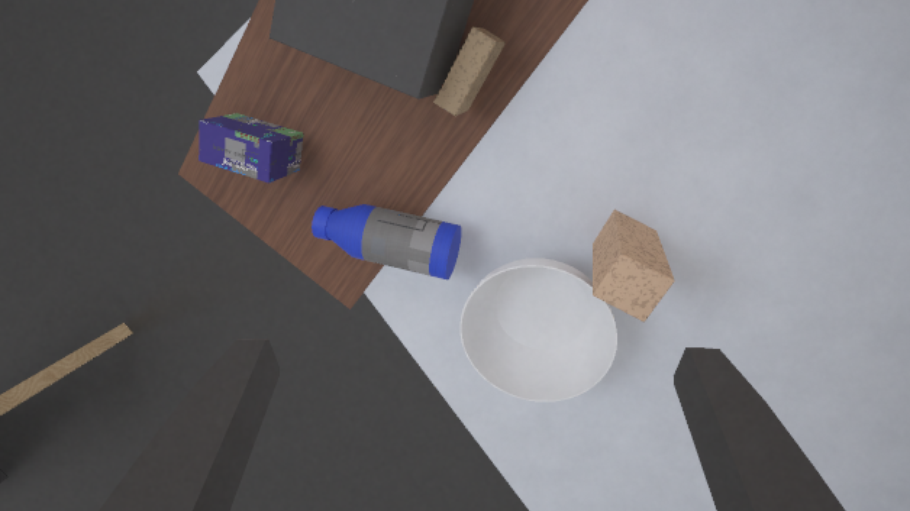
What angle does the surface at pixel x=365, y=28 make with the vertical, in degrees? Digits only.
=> 90
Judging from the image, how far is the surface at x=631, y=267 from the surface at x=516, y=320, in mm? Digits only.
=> 169
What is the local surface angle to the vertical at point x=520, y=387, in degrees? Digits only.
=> 9
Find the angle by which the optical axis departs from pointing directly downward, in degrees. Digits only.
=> 26
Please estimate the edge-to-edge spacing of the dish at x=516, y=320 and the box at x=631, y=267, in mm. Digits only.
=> 13
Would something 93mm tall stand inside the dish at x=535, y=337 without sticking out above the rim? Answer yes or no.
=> No
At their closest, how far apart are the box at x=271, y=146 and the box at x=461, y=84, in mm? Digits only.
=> 142
